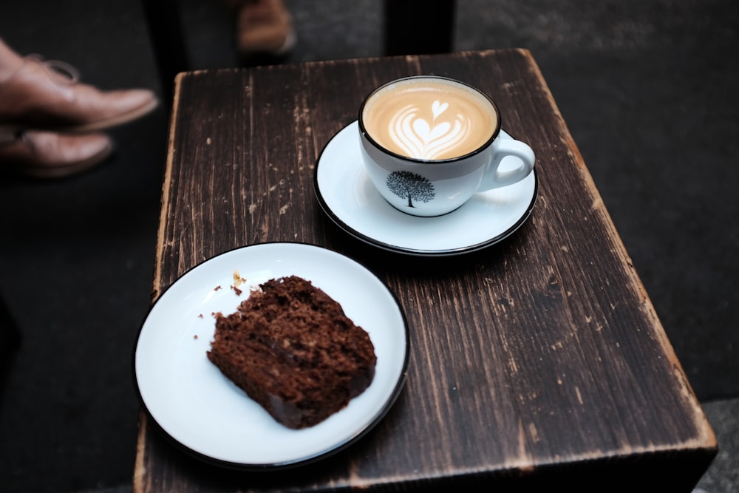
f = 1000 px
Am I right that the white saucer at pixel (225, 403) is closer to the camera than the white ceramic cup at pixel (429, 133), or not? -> Yes.
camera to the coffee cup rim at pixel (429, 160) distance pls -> About 62.6 centimetres.
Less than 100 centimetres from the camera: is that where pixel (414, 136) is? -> Yes.
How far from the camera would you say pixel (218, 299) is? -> About 62.9 centimetres.
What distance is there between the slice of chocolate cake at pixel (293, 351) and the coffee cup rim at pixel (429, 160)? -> About 14.6 centimetres.
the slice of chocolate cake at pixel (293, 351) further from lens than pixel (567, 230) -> No.
